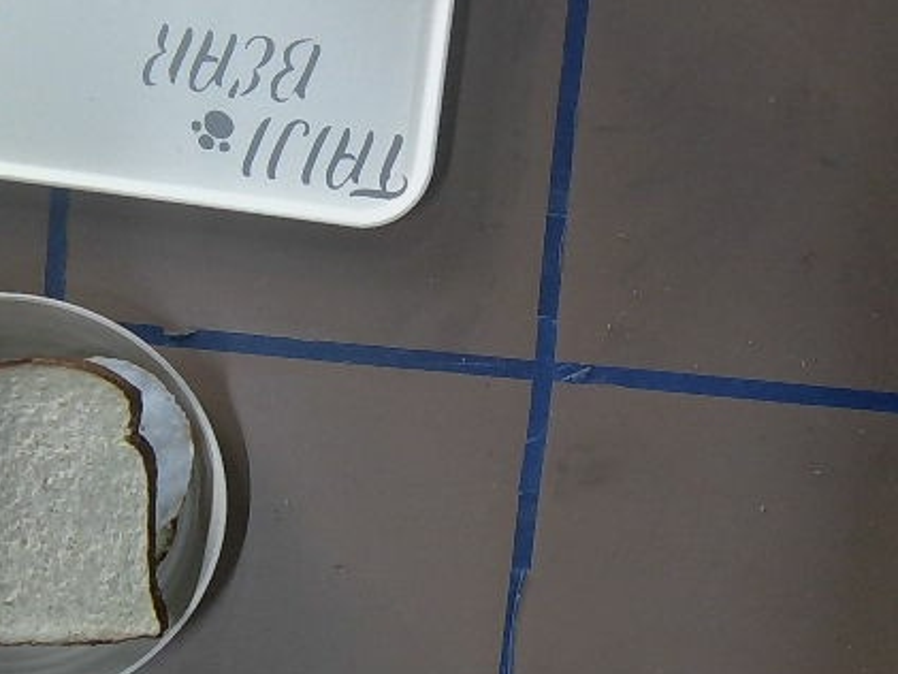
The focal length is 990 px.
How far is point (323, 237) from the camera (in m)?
0.48
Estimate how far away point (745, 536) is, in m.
0.49
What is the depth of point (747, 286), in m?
0.48
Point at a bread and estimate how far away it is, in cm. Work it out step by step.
Position in the image: (39, 468)
Edges: (25, 362), (45, 642)
Span in the image = sqrt((45 - 25)**2 + (642 - 362)**2) = 281 px
Physical span ~ 13.4 cm
Depth = focal length * physical span / span in the image = 990 * 13.4 / 281 = 47.2 cm
